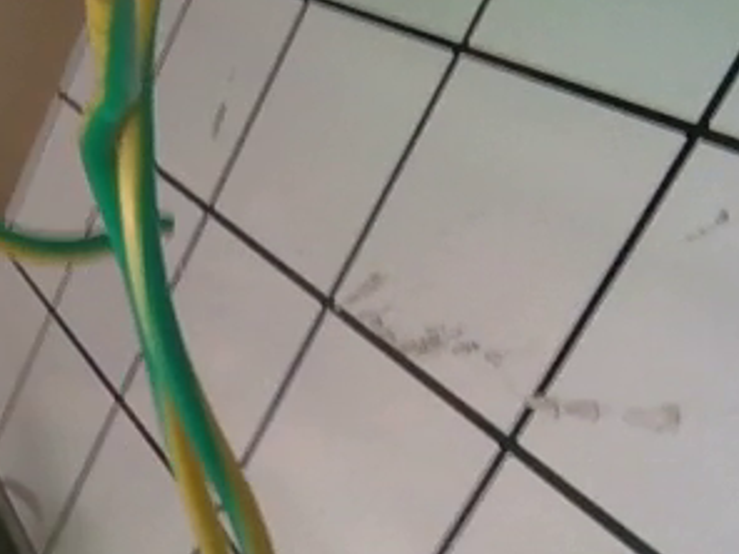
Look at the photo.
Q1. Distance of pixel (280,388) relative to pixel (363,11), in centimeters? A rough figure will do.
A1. 15 centimeters.

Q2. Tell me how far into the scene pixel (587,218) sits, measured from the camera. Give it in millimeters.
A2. 302 millimeters.

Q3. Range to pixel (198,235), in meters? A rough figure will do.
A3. 0.44 meters.

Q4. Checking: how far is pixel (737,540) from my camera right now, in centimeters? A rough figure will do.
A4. 25 centimeters.

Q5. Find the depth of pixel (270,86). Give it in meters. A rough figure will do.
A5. 0.43 meters.

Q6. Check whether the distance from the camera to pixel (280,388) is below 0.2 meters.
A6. No.

